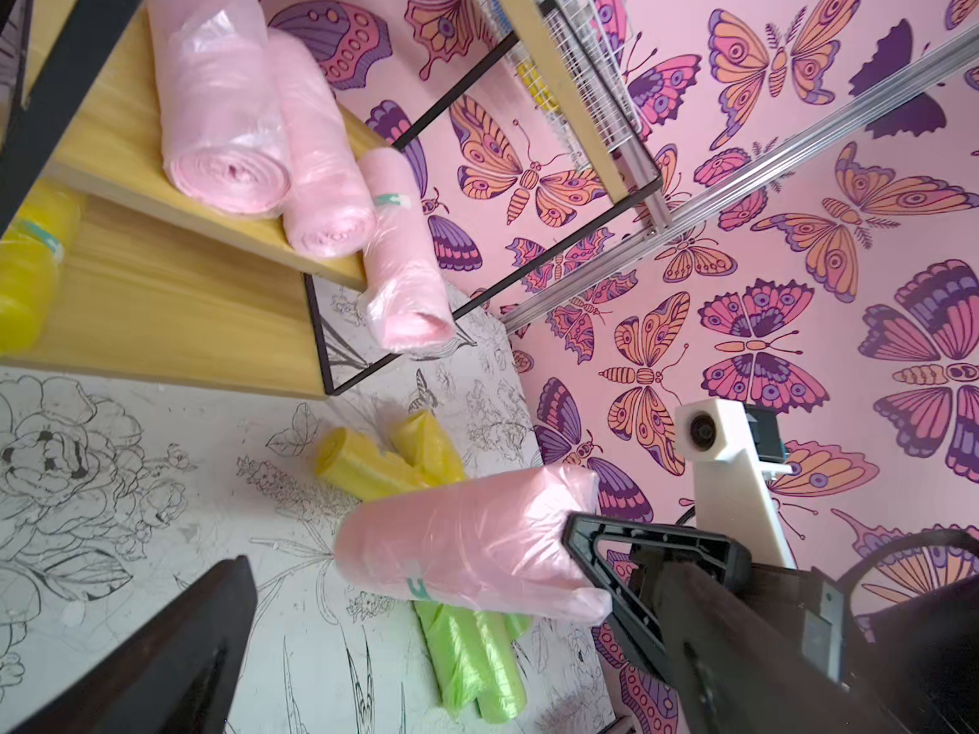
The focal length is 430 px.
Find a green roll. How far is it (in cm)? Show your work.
Position in the image: (450, 626)
Edges: (431, 659), (483, 644)
Apparent size = sqrt((483 - 431)^2 + (659 - 644)^2) = 54 px
Physical size: about 5.2 cm
Depth = focal length * physical size / apparent size = 430 * 5.2 / 54 = 41.4 cm
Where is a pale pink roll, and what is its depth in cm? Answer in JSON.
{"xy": [463, 543], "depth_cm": 21.3}
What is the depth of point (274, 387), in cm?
40.6
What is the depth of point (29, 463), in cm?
25.4
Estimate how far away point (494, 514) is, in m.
0.21
